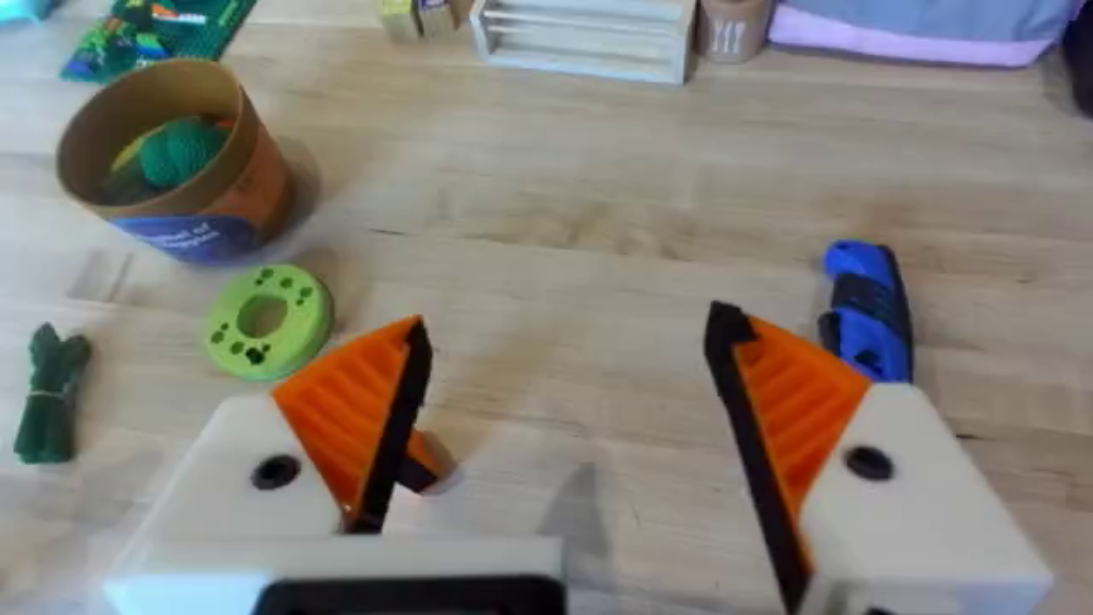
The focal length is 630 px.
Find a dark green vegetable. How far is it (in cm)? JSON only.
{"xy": [52, 393], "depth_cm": 44.8}
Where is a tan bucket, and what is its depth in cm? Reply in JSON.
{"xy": [214, 212], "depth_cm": 44.5}
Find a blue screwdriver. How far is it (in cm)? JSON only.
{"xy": [863, 311], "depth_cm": 38.9}
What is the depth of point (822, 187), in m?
0.47
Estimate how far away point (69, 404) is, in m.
0.46
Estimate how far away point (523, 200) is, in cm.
50.1
